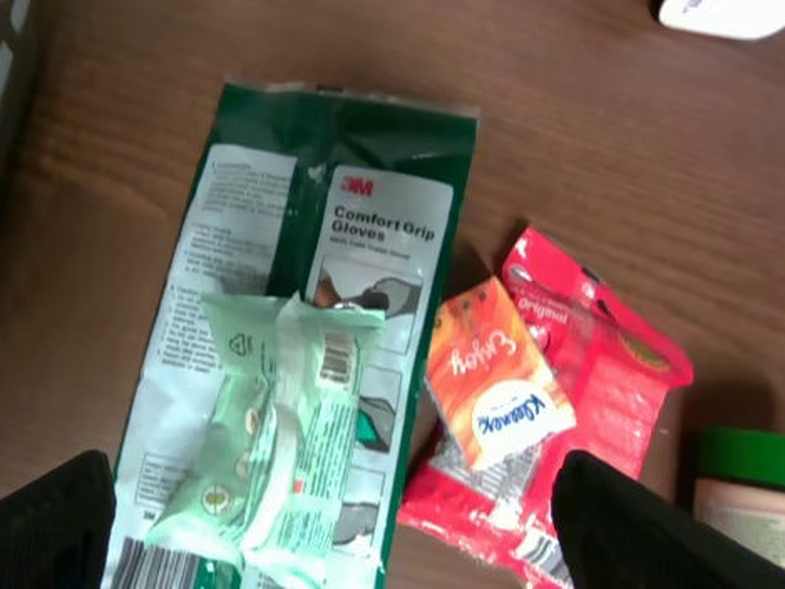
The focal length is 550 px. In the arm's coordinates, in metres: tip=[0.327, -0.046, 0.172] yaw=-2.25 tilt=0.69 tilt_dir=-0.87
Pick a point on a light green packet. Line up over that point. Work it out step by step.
Light green packet: pixel (251, 512)
Where the gripper would land: (275, 440)
Offset right in the image ≈ -0.009 m
Offset up in the image ≈ -0.029 m
Image right, in the arm's axes = (cos(yaw), sin(yaw)) = (cos(-2.25), sin(-2.25)) = (-0.628, -0.778)
Image up, in the arm's axes = (-sin(yaw), cos(yaw)) = (0.778, -0.628)
Move = offset right * image right + offset up * image up = -0.009 * (-0.628, -0.778) + (-0.029) * (0.778, -0.628) = (-0.017, 0.025) m
Target = tip + move = (0.327, -0.046) + (-0.017, 0.025) = (0.310, -0.021) m
Distance to move = sqrt((-0.017)^2 + 0.025^2) = 0.030 m
Lined up already (within 0.02 m)? 0.030 >= 0.02, so no
